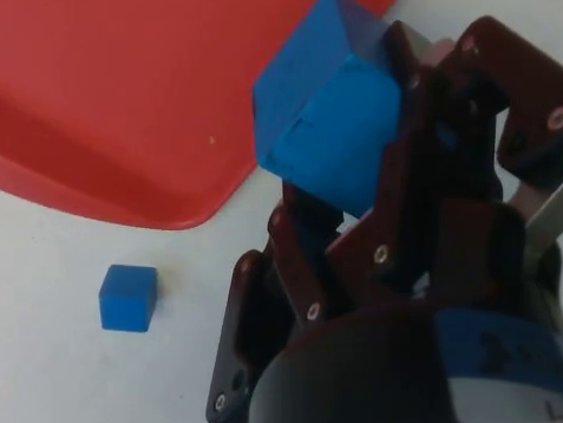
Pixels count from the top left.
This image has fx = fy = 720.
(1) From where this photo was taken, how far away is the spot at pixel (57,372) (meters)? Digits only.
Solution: 0.503
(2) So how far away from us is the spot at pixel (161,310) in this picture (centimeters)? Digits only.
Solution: 46.2
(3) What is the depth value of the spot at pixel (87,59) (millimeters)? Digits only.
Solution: 353
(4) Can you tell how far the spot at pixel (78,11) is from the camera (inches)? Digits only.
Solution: 13.3
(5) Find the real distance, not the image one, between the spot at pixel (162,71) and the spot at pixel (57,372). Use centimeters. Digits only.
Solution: 25.4
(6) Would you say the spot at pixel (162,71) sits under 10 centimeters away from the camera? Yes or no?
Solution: No
